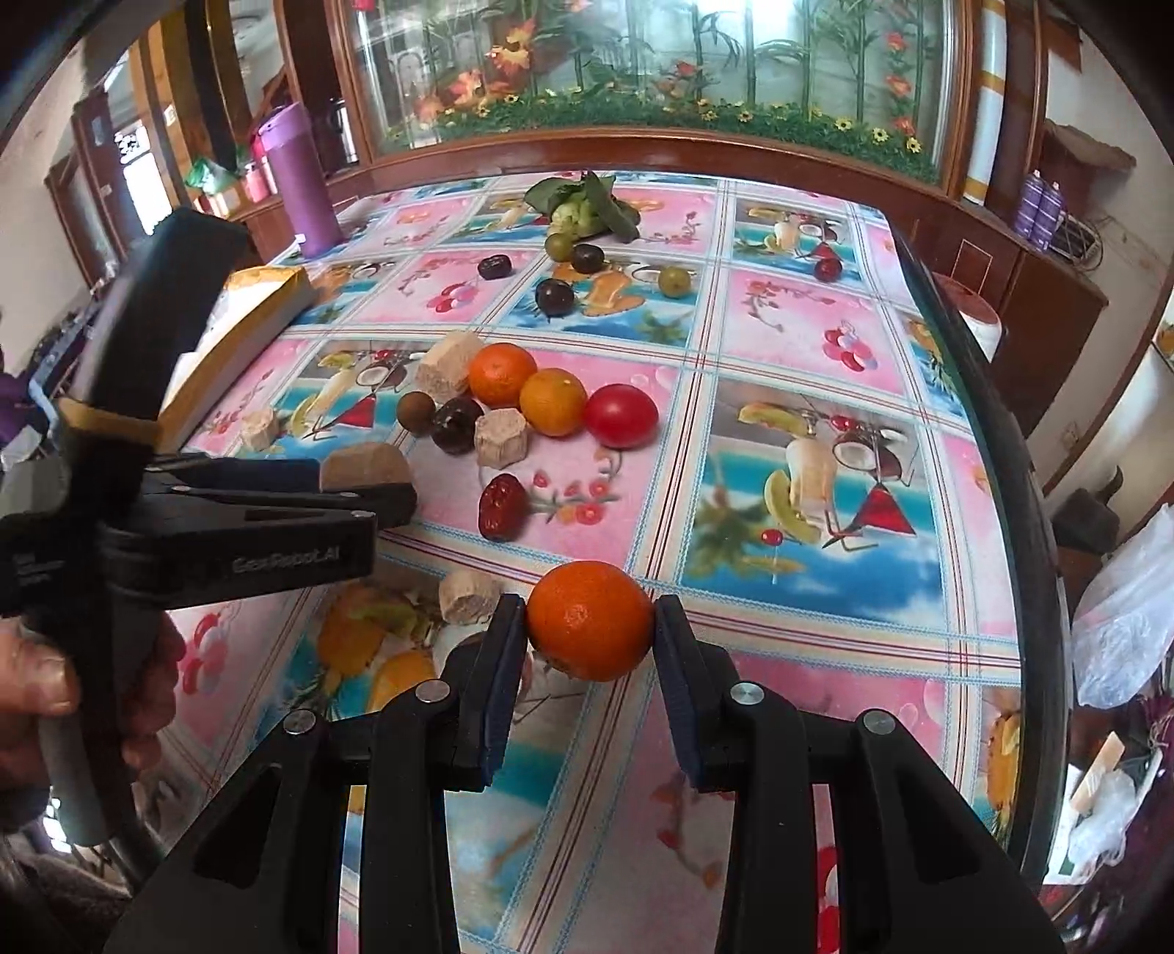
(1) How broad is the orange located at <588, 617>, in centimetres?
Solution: 3.3 centimeters
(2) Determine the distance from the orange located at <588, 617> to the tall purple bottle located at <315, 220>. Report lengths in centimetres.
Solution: 60.6 centimeters
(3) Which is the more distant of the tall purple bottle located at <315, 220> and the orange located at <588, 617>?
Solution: the tall purple bottle
